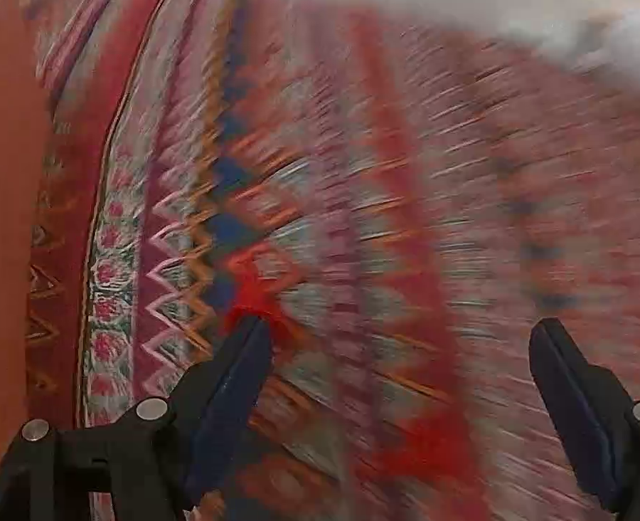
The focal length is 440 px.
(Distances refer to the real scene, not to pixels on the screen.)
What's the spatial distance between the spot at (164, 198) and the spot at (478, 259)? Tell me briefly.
Somewhere around 0.212 m.
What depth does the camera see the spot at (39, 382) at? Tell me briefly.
0.195 m or so.
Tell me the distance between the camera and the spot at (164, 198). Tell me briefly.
0.261 m or so.
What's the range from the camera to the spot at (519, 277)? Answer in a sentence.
I'd say 0.290 m.
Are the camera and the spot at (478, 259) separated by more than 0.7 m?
No
